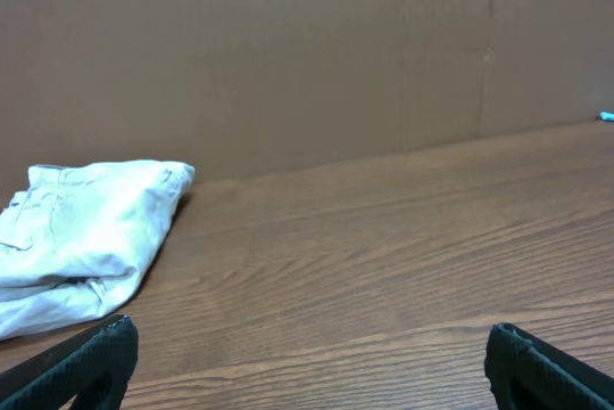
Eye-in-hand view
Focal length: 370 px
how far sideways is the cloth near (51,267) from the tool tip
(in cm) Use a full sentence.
Relative to the jaws, the side-to-side position of the cloth near (51,267) is 25.3 centimetres left.
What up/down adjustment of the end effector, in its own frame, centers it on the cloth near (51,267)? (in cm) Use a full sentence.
The gripper's vertical error to the cloth near (51,267), expressed in its own frame, is 13.6 centimetres down.
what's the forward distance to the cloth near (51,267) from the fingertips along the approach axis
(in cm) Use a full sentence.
To be level with the cloth near (51,267), the gripper must still advance 22.0 centimetres.
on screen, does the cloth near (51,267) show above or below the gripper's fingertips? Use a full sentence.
In the photo, the cloth near (51,267) is above the gripper's fingertips.
